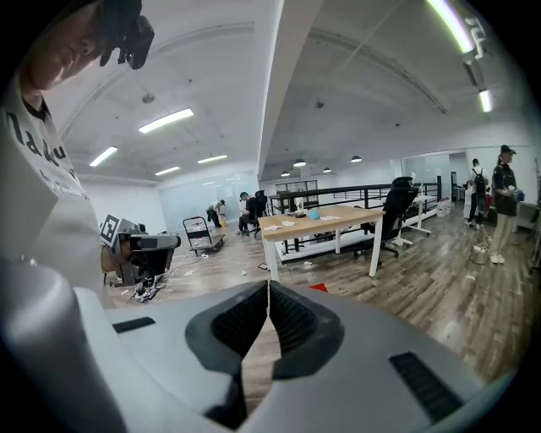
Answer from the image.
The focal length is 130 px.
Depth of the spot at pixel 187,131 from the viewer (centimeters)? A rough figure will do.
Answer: 328 cm
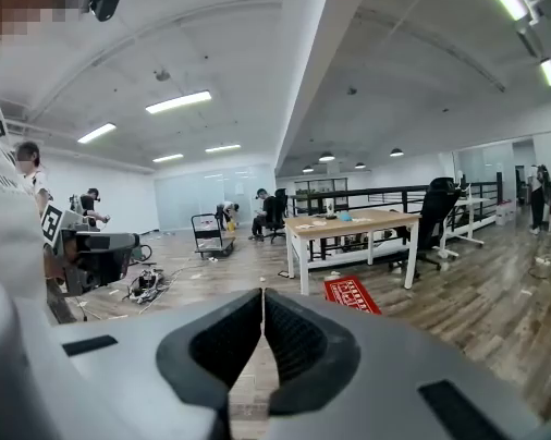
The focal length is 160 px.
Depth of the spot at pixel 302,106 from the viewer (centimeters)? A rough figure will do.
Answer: 183 cm
